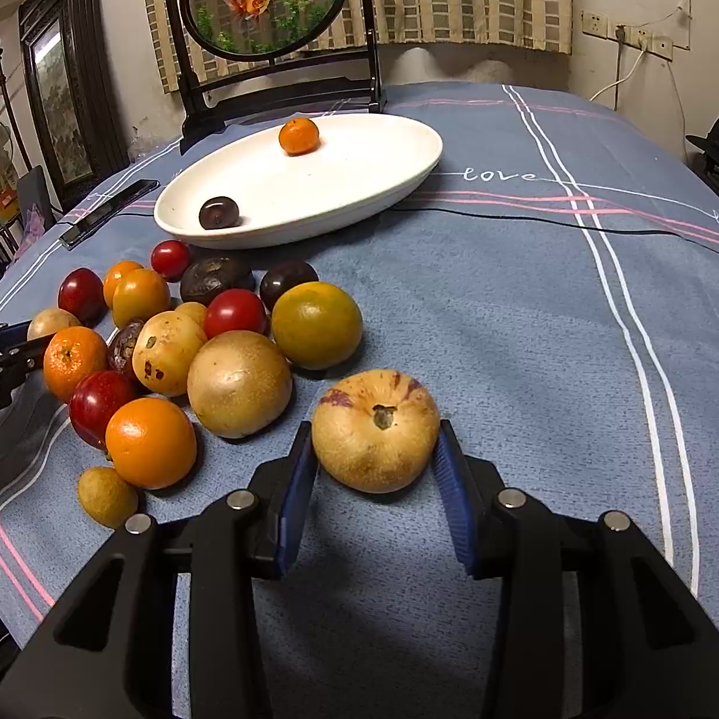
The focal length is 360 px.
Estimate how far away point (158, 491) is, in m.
0.122
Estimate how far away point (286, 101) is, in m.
0.496
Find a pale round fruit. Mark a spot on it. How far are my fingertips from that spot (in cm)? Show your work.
Where the fingertips would meet: pixel (381, 438), depth: about 12.9 cm
Pale round fruit: pixel (374, 426), depth: about 10.2 cm
Ahead = object depth - fingertip depth = 10.2 - 12.9 = -2.7 cm
Right of the fingertips: about -0.2 cm
Down from the fingertips: about -1.1 cm
Straight-line distance = sqrt(ahead^2 + right^2 + down^2) = sqrt((-2.7)^2 + (-0.2)^2 + (-1.1)^2) = 2.9 cm
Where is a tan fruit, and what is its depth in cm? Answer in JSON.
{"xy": [169, 341], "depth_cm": 13.7}
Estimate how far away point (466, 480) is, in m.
0.082
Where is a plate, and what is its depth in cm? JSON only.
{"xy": [368, 162], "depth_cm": 30.8}
